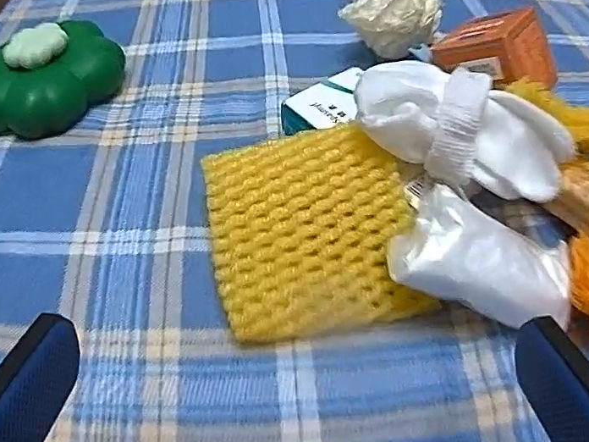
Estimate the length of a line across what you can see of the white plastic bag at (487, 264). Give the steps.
Physical size ≈ 3.0 cm
Edges: (466, 308), (506, 226)
Apparent size = √((506 − 466)² + (308 − 226)²) = 91 px
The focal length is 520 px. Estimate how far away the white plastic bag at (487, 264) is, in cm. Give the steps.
Depth = focal length × physical size ÷ apparent size = 520 × 3.0 ÷ 91 = 17.1 cm
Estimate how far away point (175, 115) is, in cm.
26.9
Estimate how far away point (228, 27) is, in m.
0.334
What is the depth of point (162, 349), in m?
0.177
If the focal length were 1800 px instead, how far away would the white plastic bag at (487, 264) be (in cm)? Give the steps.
Depth = focal length × physical size ÷ apparent size = 1800 × 3.0 ÷ 91 = 59.3 cm
